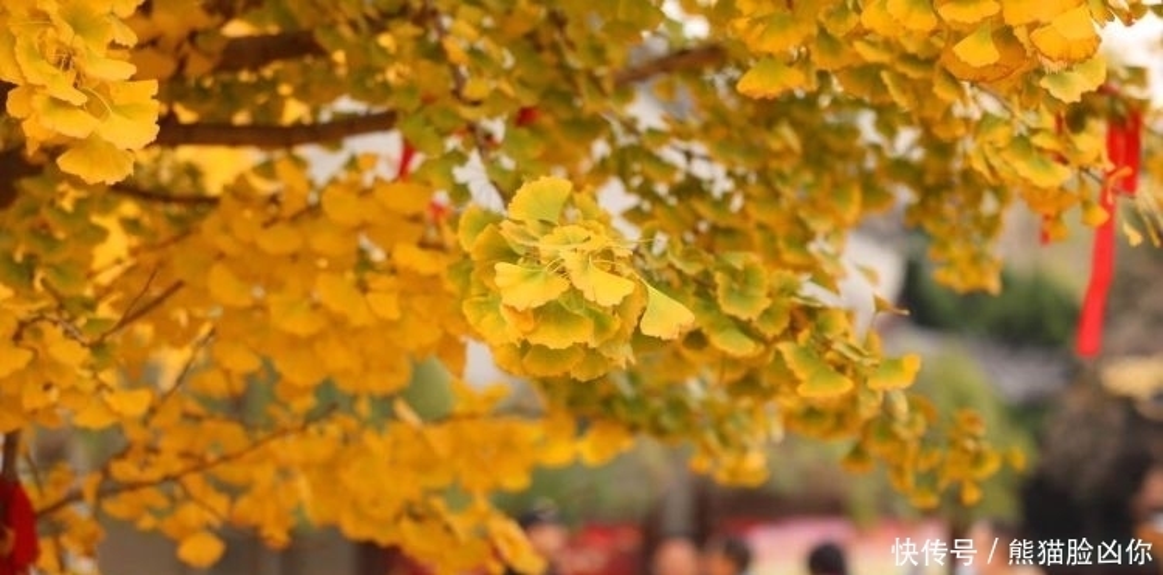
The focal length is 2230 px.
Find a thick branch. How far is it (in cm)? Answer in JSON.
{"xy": [275, 134], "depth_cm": 239.4}
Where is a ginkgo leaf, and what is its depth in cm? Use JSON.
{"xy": [96, 161], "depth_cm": 168.2}
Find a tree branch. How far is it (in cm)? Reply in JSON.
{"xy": [185, 470], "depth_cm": 250.1}
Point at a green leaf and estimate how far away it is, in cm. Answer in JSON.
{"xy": [528, 285], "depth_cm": 160.4}
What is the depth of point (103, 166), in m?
1.68
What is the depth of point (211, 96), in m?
2.44
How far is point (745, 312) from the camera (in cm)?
190.7
